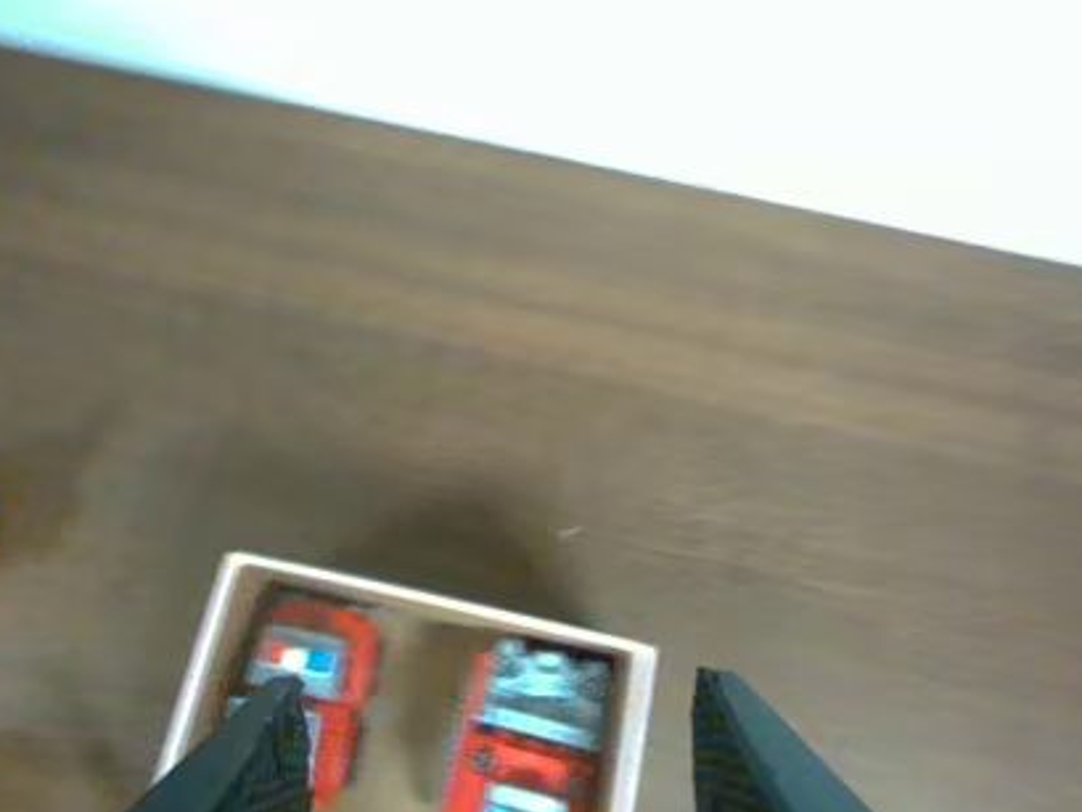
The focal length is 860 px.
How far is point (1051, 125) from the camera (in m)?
0.452
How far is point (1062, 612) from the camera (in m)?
0.471
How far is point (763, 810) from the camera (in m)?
0.065
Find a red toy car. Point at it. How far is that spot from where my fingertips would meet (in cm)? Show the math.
Where the fingertips would meet: at (474, 722), depth ≈ 9.5 cm
Red toy car: at (527, 752), depth ≈ 38.5 cm
Forward = object depth - fingertip depth = 38.5 - 9.5 = 29.0 cm
Right of the fingertips ≈ 2.3 cm
Down from the fingertips ≈ 12.1 cm
Straight-line distance = √(forward² + right² + down²) = √(29.0² + 2.3² + 12.1²) = 31.5 cm
